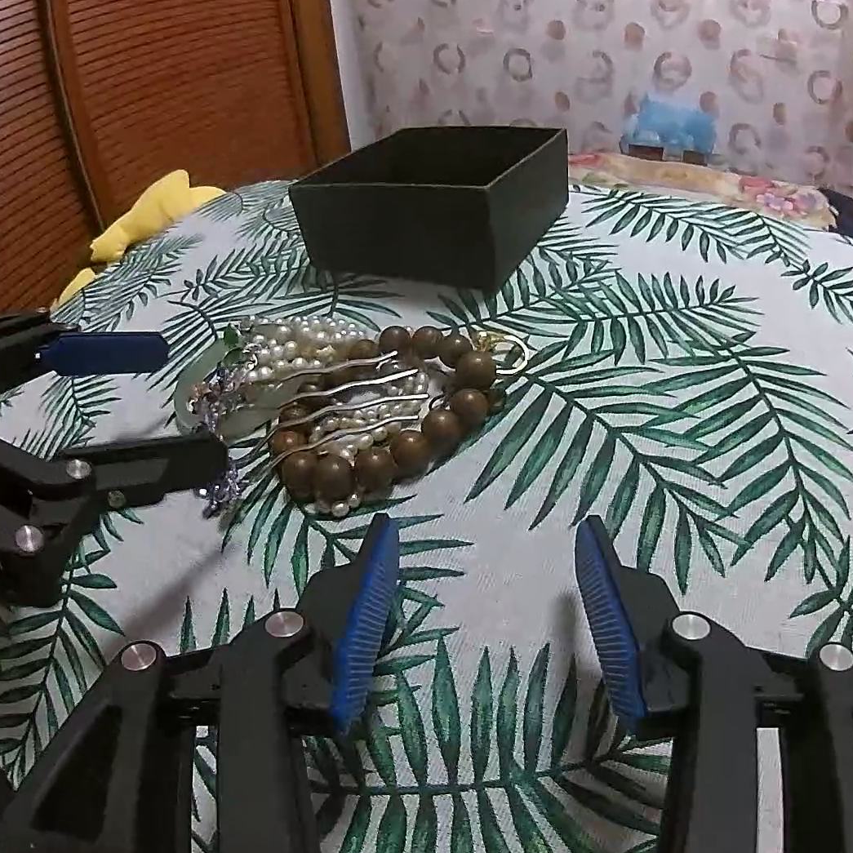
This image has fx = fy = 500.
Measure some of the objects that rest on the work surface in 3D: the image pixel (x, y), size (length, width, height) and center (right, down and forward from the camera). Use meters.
brown wooden bead bracelet: [397, 404]; [0.110, 0.065, 0.017]; [-0.006, -0.011, 0.188] m

